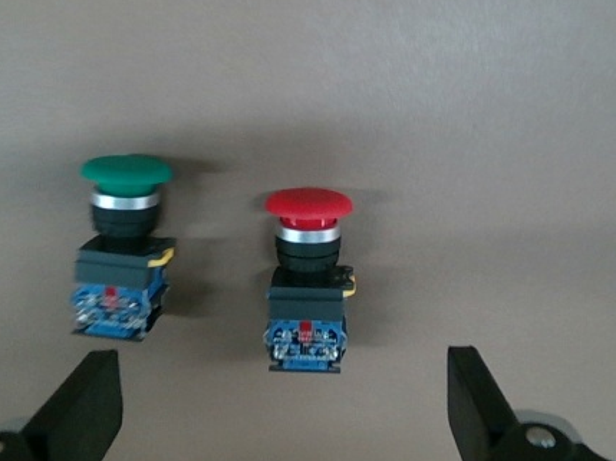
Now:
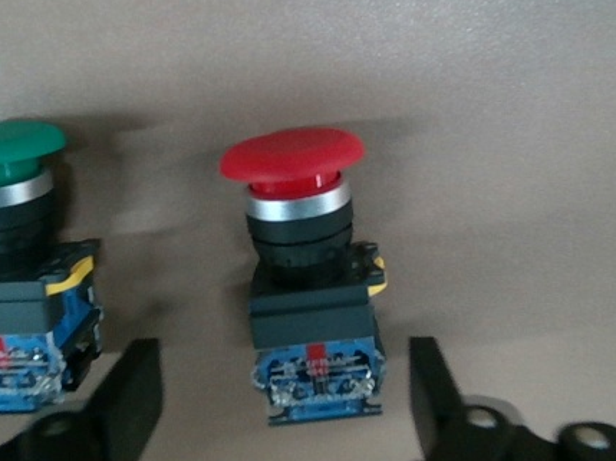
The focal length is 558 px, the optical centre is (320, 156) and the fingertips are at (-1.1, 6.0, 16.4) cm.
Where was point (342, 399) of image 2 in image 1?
[317, 360]
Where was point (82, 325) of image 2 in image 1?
[157, 292]
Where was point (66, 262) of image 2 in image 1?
[159, 248]
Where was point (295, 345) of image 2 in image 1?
[293, 320]
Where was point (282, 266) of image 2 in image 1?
[292, 270]
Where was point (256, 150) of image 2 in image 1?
[288, 196]
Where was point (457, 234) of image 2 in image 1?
[404, 269]
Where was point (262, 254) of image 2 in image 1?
[281, 261]
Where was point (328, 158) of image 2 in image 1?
[331, 209]
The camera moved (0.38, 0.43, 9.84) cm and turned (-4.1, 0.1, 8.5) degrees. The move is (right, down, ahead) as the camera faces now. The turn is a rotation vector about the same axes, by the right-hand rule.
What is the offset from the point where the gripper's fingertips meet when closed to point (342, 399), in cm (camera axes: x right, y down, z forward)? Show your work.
In image 1: (317, 360)
Lens distortion: small
With the camera's turn undone = (317, 360) rotated by (4.1, -0.1, -8.5) degrees = (343, 314)
Disparity in y = 314 − 399 = -85 px
Pixels from centre = 314 − 156 = 158 px
Depth = (focal length × move down − pixels from centre × move ahead) / disparity = (558 × 0.43 − 158 × 9.84) / (-85) = (239.94 − 1554.72) / (-85) = -1314.78 / (-85) = 15.5 cm
Right of the camera = (x − centre x) × depth / focal length = (342 − 320) × 15.5 / 558 = 0.6 cm
Down from the camera = (y − centre y) × depth / focal length = (399 − 156) × 15.5 / 558 = 6.8 cm
Offset = (right, down, depth) − fingertips = (0.6, 6.8, 15.5) − (-1.1, 6.0, 16.4) = (1.7, 0.8, -0.9) cm
Between the fingers? yes
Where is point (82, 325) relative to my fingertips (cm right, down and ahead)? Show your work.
In image 1: (157, 292)
Lens distortion: small
With the camera's turn undone = (157, 292) rotated by (4.1, -0.1, -8.5) degrees = (177, 273)
Disparity in x = 177 − 82 = 95 px
Pixels from centre = 177 − 320 = -143 px
Depth = (focal length × move right − pixels from centre × move ahead) / disparity = (558 × 0.38 − (-143) × 9.84) / 95 = (212.04 − (-1407.12)) / 95 = 1619.16 / 95 = 17.0 cm
Right of the camera = (x − centre x) × depth / focal length = (82 − 320) × 17.0 / 558 = -7.3 cm
Down from the camera = (y − centre y) × depth / focal length = (325 − 156) × 17.0 / 558 = 5.1 cm
Offset = (right, down, depth) − fingertips = (-7.3, 5.1, 17.0) − (-1.1, 6.0, 16.4) = (-6.2, -0.9, 0.6) cm
Between the fingers? no
